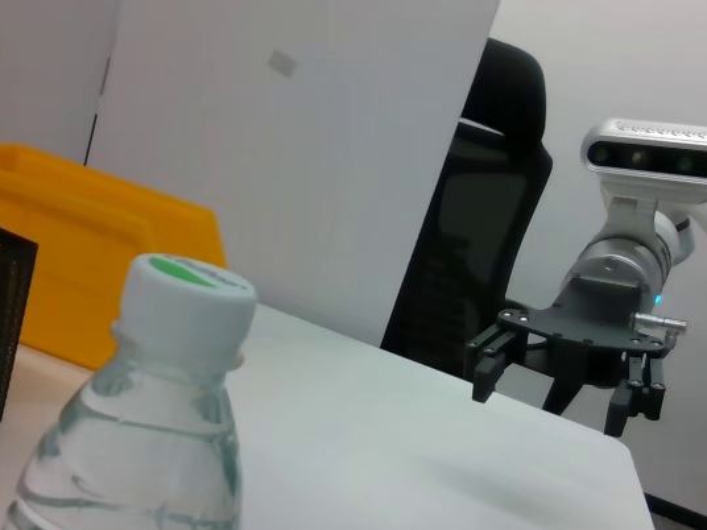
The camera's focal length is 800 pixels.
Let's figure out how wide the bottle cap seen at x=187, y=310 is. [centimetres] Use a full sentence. The true width of the bottle cap seen at x=187, y=310 is 3.1 centimetres.
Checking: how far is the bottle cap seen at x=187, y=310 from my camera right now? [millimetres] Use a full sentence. From where the picture was taken, the bottle cap seen at x=187, y=310 is about 183 millimetres away.
